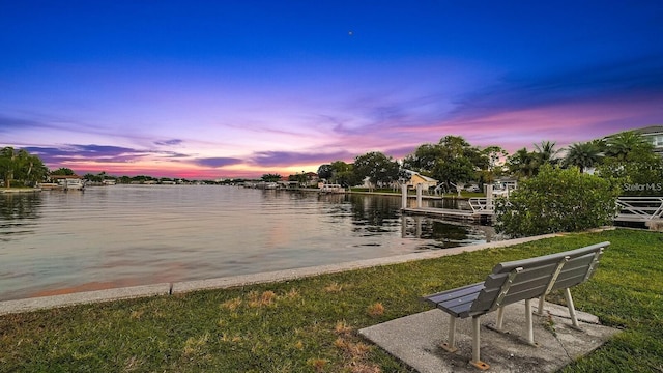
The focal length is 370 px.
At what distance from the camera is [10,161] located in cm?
7788

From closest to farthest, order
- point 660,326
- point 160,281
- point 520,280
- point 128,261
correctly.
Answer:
point 520,280 → point 660,326 → point 160,281 → point 128,261

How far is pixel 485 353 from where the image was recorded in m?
3.38

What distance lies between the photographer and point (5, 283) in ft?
28.1

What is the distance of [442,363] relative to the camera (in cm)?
321

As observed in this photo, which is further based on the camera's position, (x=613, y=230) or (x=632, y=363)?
(x=613, y=230)

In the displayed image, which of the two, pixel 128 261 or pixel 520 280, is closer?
pixel 520 280

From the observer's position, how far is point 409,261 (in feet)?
24.7

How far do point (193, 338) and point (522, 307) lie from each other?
3879 millimetres

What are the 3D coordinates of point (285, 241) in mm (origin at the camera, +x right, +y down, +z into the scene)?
(-1942, 2335, 15562)

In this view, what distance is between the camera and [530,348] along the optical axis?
3473 mm

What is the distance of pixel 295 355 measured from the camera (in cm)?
336

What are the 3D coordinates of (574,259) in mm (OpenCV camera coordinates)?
(2391, 719, 3635)

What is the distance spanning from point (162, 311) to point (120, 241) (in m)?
12.6

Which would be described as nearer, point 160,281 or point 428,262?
point 428,262

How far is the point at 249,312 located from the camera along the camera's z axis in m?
4.50

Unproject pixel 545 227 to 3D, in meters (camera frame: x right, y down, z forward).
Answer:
(7.63, 1.46, 13.18)

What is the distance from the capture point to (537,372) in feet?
10.0

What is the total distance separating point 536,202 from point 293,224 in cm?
1364

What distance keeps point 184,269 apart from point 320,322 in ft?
23.2

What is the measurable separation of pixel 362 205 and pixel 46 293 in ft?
120

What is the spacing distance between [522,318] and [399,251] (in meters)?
9.24

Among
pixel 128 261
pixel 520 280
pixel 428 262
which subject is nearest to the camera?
pixel 520 280
